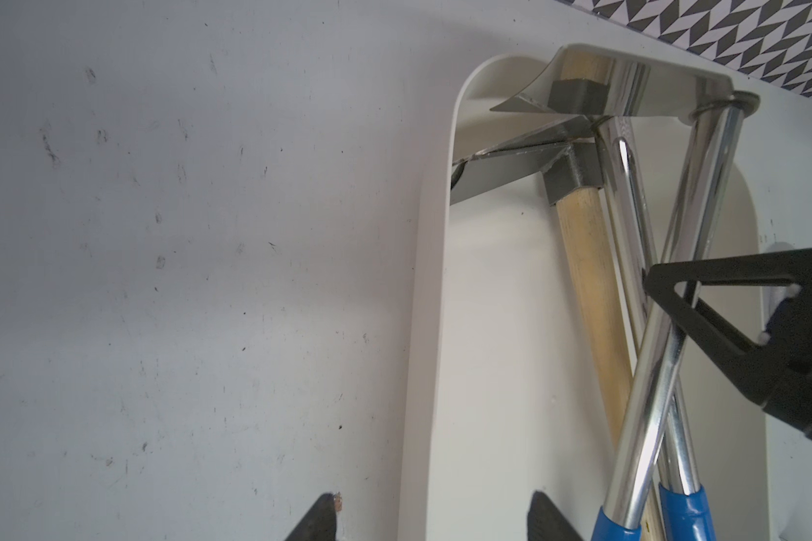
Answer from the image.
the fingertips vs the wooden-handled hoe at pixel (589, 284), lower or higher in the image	lower
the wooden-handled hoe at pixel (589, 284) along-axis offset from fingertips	0.163 meters
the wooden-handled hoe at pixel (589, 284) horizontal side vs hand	right
